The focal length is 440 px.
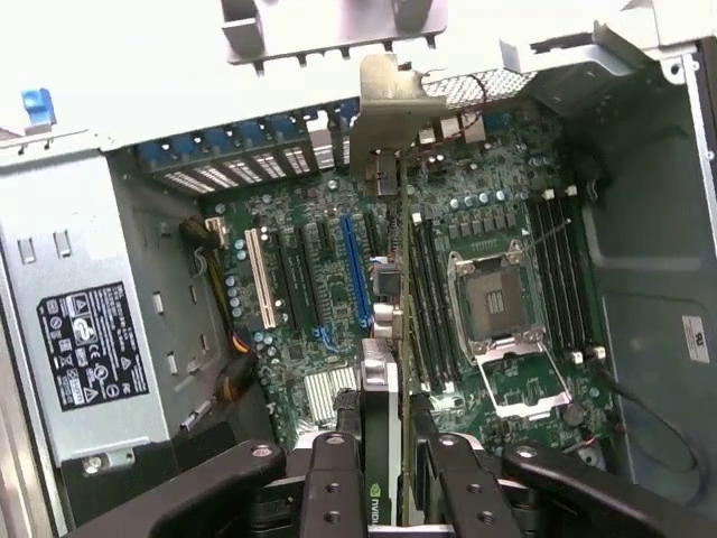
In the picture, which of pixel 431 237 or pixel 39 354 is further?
pixel 431 237

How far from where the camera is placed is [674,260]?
29.4cm

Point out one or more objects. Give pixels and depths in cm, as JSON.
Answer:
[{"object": "open CPU socket", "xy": [493, 304], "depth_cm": 39.4}, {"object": "motherboard", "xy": [315, 291], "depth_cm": 38.7}, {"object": "gpu", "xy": [389, 371], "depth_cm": 13.7}]

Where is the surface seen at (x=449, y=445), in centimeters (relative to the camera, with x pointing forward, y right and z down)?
(10.6, 2.2, 4.1)

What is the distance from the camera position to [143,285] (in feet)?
0.841

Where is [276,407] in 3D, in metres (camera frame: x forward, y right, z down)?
(0.395, -0.073, 0.119)

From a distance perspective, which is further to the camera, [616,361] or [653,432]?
[616,361]

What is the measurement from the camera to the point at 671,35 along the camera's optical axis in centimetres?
24.1

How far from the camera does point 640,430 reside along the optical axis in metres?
0.374

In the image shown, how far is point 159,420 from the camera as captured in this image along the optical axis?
0.248m

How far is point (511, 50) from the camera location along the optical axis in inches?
9.78

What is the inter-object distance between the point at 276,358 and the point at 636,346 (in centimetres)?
30.3

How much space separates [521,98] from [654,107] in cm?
10.6

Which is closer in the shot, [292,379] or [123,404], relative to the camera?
[123,404]

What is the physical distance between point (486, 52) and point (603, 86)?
0.098m

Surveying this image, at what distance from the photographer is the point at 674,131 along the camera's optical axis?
0.263 meters

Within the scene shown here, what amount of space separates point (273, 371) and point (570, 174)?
1.047 feet

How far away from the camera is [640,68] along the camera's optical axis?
254mm
